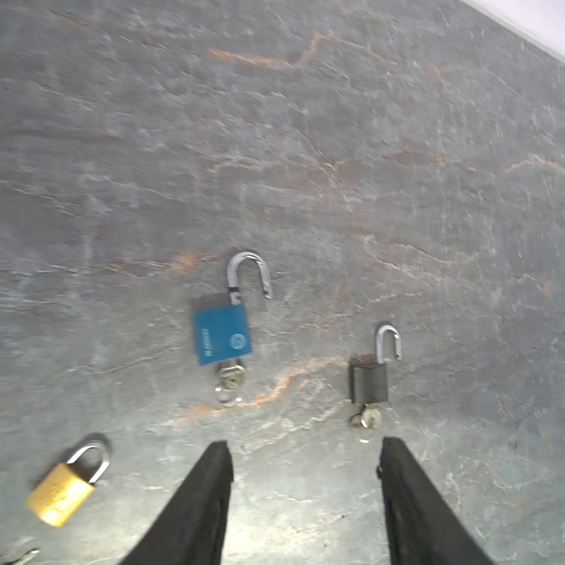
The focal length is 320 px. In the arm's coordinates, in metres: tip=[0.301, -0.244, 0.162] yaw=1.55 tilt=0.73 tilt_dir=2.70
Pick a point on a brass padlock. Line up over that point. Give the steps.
Brass padlock: at (59, 495)
Spot straight below the gripper: (225, 393)
Error right in the image ~ -0.093 m
Error up in the image ~ -0.047 m
Image right, in the arm's axes = (cos(yaw), sin(yaw)) = (cos(1.55), sin(1.55)) = (0.021, 1.000)
Image up, in the arm's axes = (-sin(yaw), cos(yaw)) = (-1.000, 0.021)
Move = error right * image right + error up * image up = -0.093 * (0.021, 1.000) + (-0.047) * (-1.000, 0.021) = (0.045, -0.094) m
New position = tip + move = (0.301, -0.244) + (0.045, -0.094) = (0.346, -0.338) m
Distance to move = sqrt(0.045**2 + (-0.094)**2) = 0.104 m
Already lined up (within 0.02 m)? 0.104 >= 0.02, so no
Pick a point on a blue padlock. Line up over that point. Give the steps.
Blue padlock: at (223, 332)
Spot straight below the gripper: (225, 393)
Error right in the image ~ -0.005 m
Error up in the image ~ 0.041 m
Image right, in the arm's axes = (cos(yaw), sin(yaw)) = (cos(1.55), sin(1.55)) = (0.021, 1.000)
Image up, in the arm's axes = (-sin(yaw), cos(yaw)) = (-1.000, 0.021)
Move = error right * image right + error up * image up = -0.005 * (0.021, 1.000) + 0.041 * (-1.000, 0.021) = (-0.041, -0.004) m
New position = tip + move = (0.301, -0.244) + (-0.041, -0.004) = (0.260, -0.248) m
Distance to move = sqrt((-0.041)**2 + (-0.004)**2) = 0.041 m
Already lined up (within 0.02 m)? 0.041 >= 0.02, so no
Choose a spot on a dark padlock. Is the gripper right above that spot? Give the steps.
Dark padlock: at (368, 375)
Spot straight below the gripper: (225, 393)
Error right in the image ~ 0.115 m
Error up in the image ~ 0.009 m
Image right, in the arm's axes = (cos(yaw), sin(yaw)) = (cos(1.55), sin(1.55)) = (0.021, 1.000)
Image up, in the arm's axes = (-sin(yaw), cos(yaw)) = (-1.000, 0.021)
Move = error right * image right + error up * image up = 0.115 * (0.021, 1.000) + 0.009 * (-1.000, 0.021) = (-0.007, 0.115) m
New position = tip + move = (0.301, -0.244) + (-0.007, 0.115) = (0.294, -0.129) m
Distance to move = sqrt((-0.007)**2 + 0.115**2) = 0.115 m
Lined up (within 0.02 m)? 0.115 >= 0.02, so no
